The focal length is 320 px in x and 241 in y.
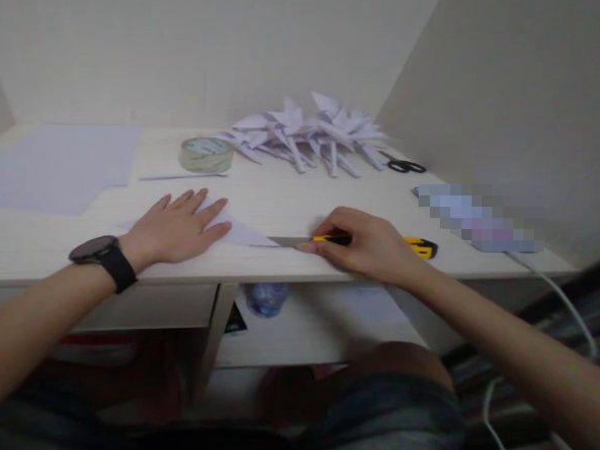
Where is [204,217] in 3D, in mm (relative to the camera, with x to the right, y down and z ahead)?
(-115, -10, 387)

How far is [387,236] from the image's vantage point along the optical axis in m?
0.377

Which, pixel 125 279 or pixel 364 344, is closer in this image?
pixel 125 279

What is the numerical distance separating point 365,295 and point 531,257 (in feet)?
1.046

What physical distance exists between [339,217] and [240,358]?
0.397 m

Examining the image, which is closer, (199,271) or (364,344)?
(199,271)

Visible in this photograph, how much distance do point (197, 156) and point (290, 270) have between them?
0.263 m

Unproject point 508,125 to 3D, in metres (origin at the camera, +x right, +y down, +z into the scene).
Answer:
(0.287, -0.199, 0.550)

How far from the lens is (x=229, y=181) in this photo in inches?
19.29

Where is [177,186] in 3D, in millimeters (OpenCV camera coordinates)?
(-178, -71, 448)

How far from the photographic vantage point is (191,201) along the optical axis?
415 mm

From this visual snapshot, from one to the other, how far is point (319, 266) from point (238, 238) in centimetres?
9.5

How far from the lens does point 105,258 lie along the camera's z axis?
259 millimetres

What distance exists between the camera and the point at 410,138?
0.675m

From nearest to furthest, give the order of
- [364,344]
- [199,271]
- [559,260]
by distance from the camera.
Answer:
[199,271], [559,260], [364,344]

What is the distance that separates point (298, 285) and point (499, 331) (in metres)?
0.388

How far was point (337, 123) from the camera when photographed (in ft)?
1.941

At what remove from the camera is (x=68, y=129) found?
0.503m

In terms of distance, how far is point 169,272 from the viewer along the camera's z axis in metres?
0.333

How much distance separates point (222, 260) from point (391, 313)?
0.470 m

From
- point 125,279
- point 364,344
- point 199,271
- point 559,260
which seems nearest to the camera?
point 125,279

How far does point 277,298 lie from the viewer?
667 mm

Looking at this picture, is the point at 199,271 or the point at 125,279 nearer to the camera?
the point at 125,279
